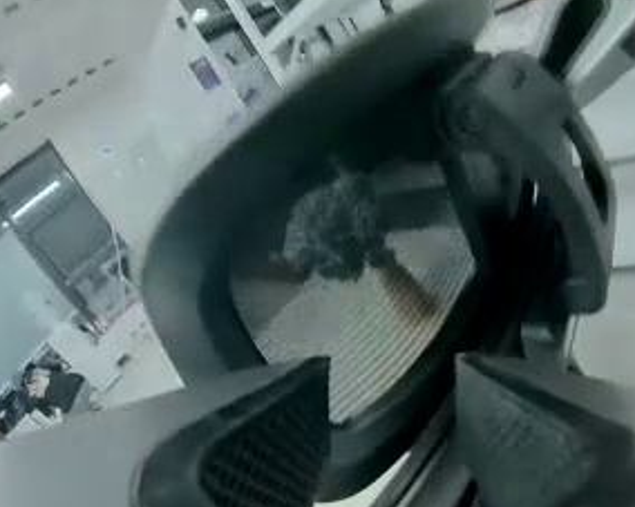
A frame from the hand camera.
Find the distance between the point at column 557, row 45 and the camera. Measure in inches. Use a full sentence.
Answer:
The range from the camera to the point at column 557, row 45 is 7.7 inches.
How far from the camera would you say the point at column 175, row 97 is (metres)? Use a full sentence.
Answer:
The point at column 175, row 97 lies at roughly 4.111 metres from the camera.
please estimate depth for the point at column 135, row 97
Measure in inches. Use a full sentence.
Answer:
The point at column 135, row 97 sits 152.6 inches from the camera.
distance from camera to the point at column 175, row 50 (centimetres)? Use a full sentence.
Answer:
In camera coordinates, the point at column 175, row 50 has a depth of 402.0 centimetres.
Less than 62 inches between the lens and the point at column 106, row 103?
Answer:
nope
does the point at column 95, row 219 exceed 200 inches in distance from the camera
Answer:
nope
